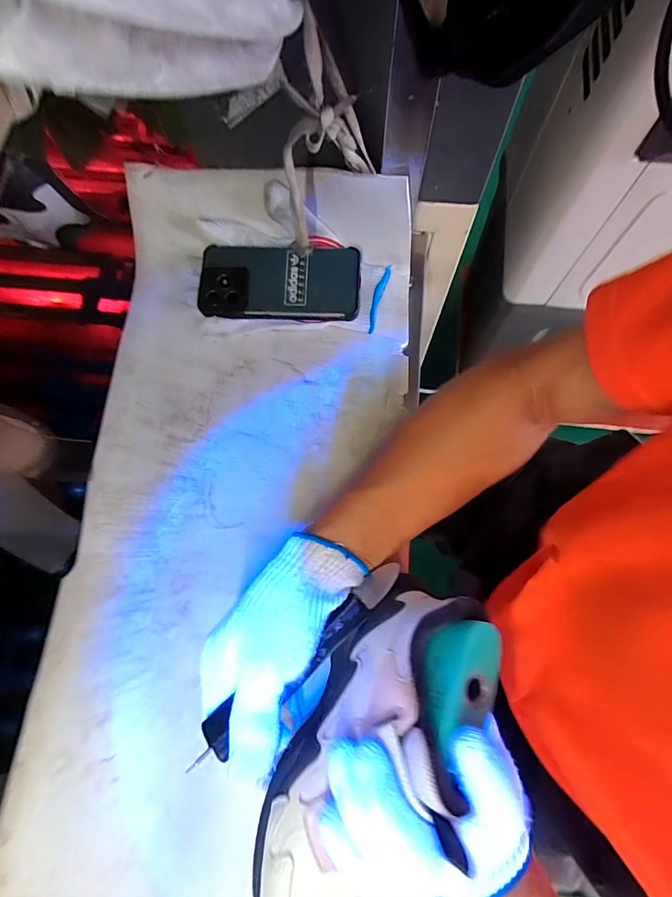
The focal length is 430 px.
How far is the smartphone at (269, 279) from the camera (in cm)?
43.7
